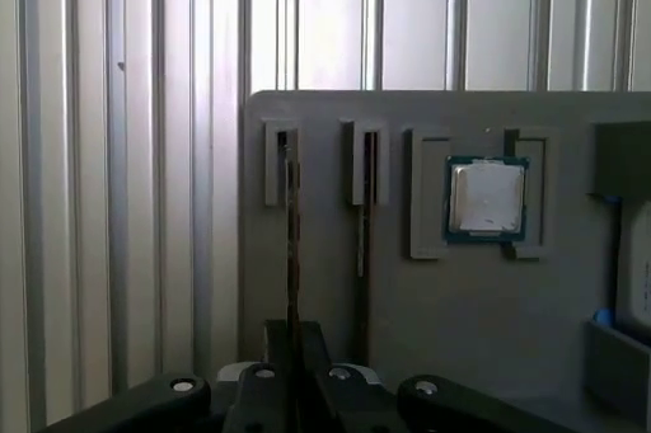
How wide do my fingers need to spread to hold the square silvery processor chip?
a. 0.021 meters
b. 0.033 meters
b. 0.033 meters
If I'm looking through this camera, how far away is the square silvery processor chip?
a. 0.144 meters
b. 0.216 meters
b. 0.216 meters
